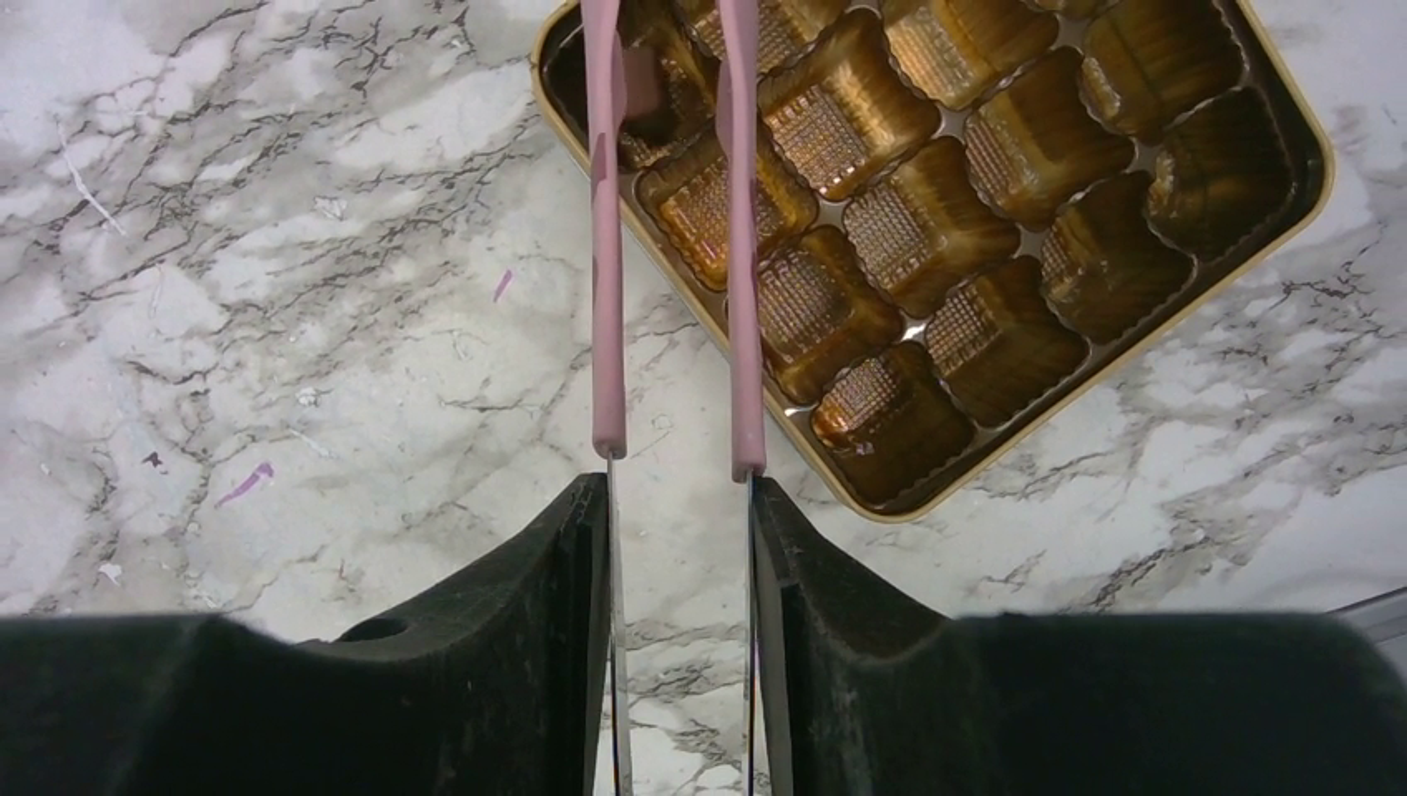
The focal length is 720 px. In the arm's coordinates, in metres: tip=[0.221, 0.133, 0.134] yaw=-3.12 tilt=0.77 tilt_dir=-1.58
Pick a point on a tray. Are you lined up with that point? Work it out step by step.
Tray: pixel (1042, 161)
Spot straight below the gripper: (686, 419)
Gap right in the image ≈ 0.127 m
Gap up in the image ≈ 0.091 m
Image right, in the arm's axes = (cos(yaw), sin(yaw)) = (cos(-3.12), sin(-3.12)) = (-1.000, -0.022)
Image up, in the arm's axes = (-sin(yaw), cos(yaw)) = (0.022, -1.000)
Move = gap right × image right + gap up × image up = 0.127 × (-1.000, -0.022) + 0.091 × (0.022, -1.000) = (-0.125, -0.094) m
New position = tip + move = (0.221, 0.133) + (-0.125, -0.094) = (0.096, 0.039) m
Length of the move = √((-0.125)² + (-0.094)²) = 0.156 m
Lined up (within 0.02 m)? 0.156 ≥ 0.02, so no
